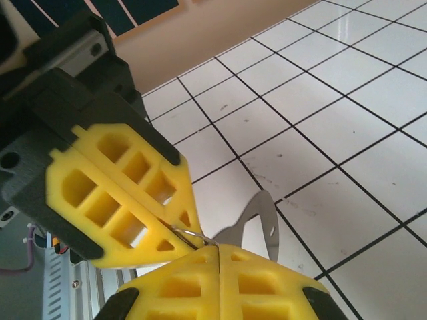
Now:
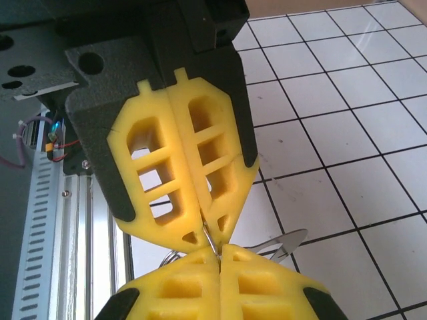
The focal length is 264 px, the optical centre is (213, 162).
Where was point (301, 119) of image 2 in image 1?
[295, 126]
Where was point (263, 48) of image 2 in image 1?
[237, 74]
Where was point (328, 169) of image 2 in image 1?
[342, 167]
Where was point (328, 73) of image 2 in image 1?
[309, 70]
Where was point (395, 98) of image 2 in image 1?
[390, 66]
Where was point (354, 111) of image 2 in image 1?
[349, 95]
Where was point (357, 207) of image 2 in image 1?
[392, 198]
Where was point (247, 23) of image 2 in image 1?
[216, 60]
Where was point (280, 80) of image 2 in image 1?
[262, 96]
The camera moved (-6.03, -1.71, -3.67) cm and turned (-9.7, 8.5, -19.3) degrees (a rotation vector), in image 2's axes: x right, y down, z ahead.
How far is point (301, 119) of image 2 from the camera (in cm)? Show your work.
In image 1: (295, 126)
Lens distortion: small
Corrected for the turn = (295, 126) rotated by (9.7, -8.5, 19.3) degrees = (271, 105)
Disparity in x = 271 - 301 = -30 px
Pixels from centre = 271 - 213 = 58 px
Depth = (focal length * move right - pixels from centre * move ahead) / disparity = (264 * (-6.03) - 58 * (-3.67)) / (-30) = (-1591.92 - (-212.86)) / (-30) = -1379.06 / (-30) = 46.0 cm
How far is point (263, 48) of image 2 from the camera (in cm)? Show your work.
In image 1: (237, 74)
Lens distortion: small
Corrected for the turn = (237, 74) rotated by (9.7, -8.5, 19.3) degrees = (236, 30)
Disparity in x = 236 - 263 = -27 px
Pixels from centre = 236 - 213 = 23 px
Depth = (focal length * move right - pixels from centre * move ahead) / disparity = (264 * (-6.03) - 23 * (-3.67)) / (-27) = (-1591.92 - (-84.41)) / (-27) = -1507.51 / (-27) = 55.8 cm
